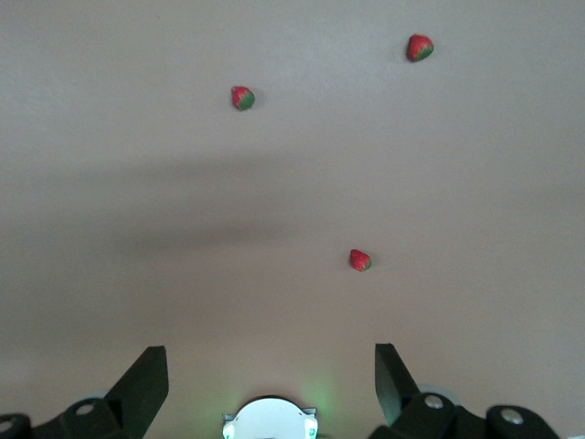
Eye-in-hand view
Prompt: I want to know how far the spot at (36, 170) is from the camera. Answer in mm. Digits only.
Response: 540

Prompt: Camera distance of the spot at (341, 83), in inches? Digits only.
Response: 20

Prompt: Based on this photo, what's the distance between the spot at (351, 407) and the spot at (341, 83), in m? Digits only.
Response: 0.61

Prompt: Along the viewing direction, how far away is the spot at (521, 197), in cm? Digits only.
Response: 58

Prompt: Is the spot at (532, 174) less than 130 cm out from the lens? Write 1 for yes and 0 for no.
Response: 1

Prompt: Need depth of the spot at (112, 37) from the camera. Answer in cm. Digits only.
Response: 48

